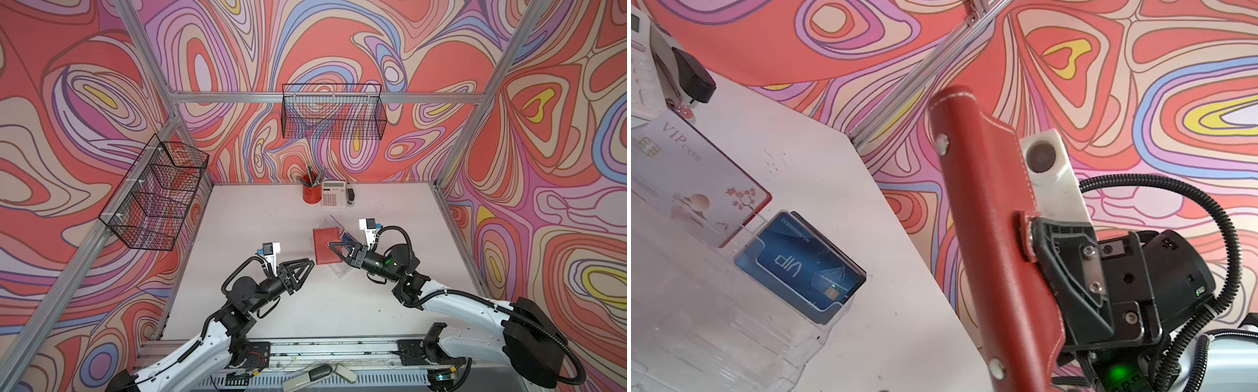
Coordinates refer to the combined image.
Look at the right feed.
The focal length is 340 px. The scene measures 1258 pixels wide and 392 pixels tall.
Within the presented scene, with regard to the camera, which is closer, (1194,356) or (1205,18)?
(1194,356)

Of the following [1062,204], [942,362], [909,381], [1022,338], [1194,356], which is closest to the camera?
[1022,338]

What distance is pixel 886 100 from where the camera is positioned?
3.006ft

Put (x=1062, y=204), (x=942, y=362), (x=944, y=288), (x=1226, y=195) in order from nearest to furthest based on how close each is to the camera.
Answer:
1. (x=1062, y=204)
2. (x=942, y=362)
3. (x=1226, y=195)
4. (x=944, y=288)

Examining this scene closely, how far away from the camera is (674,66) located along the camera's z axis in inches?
17.54

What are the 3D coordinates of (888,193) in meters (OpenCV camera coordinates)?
(-0.144, -0.005, 0.921)

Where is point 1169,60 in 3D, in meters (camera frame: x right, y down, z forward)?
(0.481, -0.270, 0.685)

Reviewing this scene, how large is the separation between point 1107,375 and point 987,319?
0.219 metres

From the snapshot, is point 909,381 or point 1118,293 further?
point 909,381

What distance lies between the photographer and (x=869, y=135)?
944mm

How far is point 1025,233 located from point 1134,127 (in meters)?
0.691

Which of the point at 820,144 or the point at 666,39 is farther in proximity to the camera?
the point at 820,144

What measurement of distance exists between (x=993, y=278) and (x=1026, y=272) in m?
0.024

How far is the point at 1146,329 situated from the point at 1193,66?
0.712 meters

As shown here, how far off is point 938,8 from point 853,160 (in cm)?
38.0

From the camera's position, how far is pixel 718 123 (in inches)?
20.13

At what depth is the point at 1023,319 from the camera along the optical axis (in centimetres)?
11.2

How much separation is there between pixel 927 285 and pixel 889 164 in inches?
13.96

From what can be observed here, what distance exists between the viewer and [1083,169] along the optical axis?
723 mm

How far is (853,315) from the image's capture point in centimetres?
46.4

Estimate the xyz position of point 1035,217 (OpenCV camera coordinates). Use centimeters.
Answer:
(4.1, 0.9, 14.5)

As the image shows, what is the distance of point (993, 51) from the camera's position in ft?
2.791

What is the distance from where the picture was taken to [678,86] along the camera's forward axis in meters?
0.448
